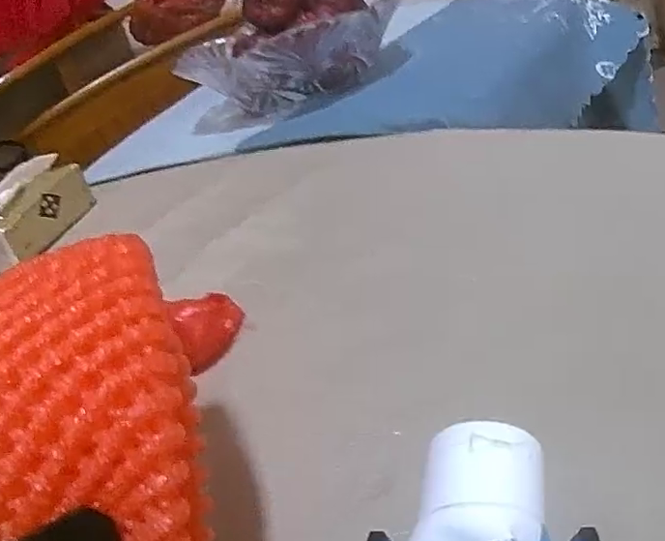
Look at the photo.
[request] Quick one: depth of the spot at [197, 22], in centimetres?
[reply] 131.5
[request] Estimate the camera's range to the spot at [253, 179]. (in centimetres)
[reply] 47.3
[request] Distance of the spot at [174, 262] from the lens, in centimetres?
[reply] 40.4
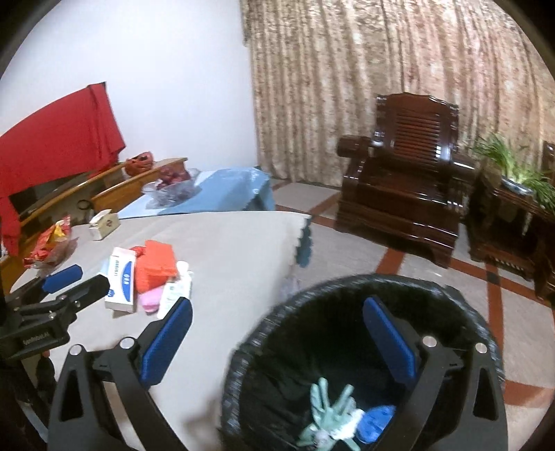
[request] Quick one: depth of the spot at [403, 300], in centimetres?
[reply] 26.2
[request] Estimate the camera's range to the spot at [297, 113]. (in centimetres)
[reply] 203.8
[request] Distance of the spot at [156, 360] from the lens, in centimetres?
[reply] 6.6
